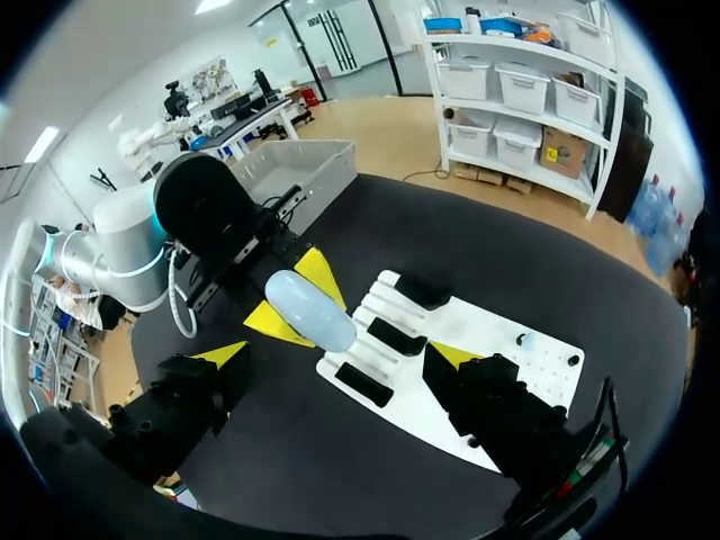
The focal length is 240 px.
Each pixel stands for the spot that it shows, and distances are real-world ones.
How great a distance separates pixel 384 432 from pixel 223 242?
0.784ft

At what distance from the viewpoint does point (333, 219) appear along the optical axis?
41.7cm

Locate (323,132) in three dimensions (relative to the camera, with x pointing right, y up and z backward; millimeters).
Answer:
(-285, 1647, -2674)

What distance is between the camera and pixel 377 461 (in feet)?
0.594

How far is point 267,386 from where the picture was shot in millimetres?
268

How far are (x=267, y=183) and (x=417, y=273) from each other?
18.95 inches

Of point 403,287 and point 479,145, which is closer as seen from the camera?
point 403,287

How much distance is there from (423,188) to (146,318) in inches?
27.56

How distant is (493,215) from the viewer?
317mm

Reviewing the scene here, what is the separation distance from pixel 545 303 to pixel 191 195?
0.376 metres

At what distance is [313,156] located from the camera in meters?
0.526

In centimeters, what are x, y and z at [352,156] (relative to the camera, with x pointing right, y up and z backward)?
(1.3, 20.8, -43.7)

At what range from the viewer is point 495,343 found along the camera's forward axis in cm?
21.0

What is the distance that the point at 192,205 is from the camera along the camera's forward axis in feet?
0.462

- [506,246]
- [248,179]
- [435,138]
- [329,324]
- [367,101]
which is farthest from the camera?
[367,101]

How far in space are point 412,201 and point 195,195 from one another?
0.335 meters

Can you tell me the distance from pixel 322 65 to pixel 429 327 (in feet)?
14.890

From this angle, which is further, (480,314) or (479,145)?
(479,145)

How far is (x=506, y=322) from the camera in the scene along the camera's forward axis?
218 millimetres

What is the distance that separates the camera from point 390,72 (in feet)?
8.645

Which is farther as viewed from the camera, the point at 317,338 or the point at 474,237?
the point at 474,237

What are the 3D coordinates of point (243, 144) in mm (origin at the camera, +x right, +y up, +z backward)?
(-1110, 1282, -2182)

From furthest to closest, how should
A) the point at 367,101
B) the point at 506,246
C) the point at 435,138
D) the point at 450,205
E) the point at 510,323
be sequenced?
the point at 367,101
the point at 435,138
the point at 450,205
the point at 506,246
the point at 510,323
